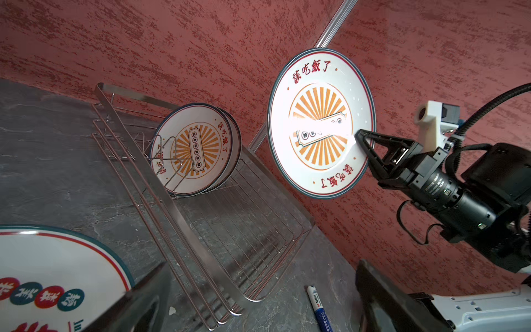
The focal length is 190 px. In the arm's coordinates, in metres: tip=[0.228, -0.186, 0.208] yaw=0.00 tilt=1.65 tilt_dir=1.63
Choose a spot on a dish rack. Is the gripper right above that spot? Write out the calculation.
Dish rack: pixel (229, 235)
Where the gripper would land: below the picture
Error right in the picture ≈ 0.056 m
Error up in the picture ≈ 0.253 m
Picture right, in the arm's axes = (cos(yaw), sin(yaw)) = (cos(0.00), sin(0.00)) = (1.000, 0.000)
Picture up, in the arm's axes = (-sin(yaw), cos(yaw)) = (0.000, 1.000)
Move = error right * picture right + error up * picture up = 0.056 * (1.000, 0.000) + 0.253 * (0.000, 1.000) = (0.056, 0.253) m
Goal = tip + move = (0.228, -0.186) + (0.056, 0.253) = (0.284, 0.067) m
Distance to move = sqrt(0.056^2 + 0.253^2) = 0.259 m
Lined up (within 0.02 m)? 0.259 >= 0.02, so no
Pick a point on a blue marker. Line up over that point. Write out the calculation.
Blue marker: pixel (321, 317)
Where the gripper would land: below the picture
Error right in the picture ≈ 0.276 m
Error up in the picture ≈ 0.171 m
Picture right, in the arm's axes = (cos(yaw), sin(yaw)) = (cos(0.00), sin(0.00)) = (1.000, 0.000)
Picture up, in the arm's axes = (-sin(yaw), cos(yaw)) = (0.000, 1.000)
Move = error right * picture right + error up * picture up = 0.276 * (1.000, 0.000) + 0.171 * (0.000, 1.000) = (0.276, 0.171) m
Goal = tip + move = (0.228, -0.186) + (0.276, 0.171) = (0.504, -0.015) m
Distance to move = sqrt(0.276^2 + 0.171^2) = 0.325 m
Already lined up (within 0.02 m)? 0.325 >= 0.02, so no
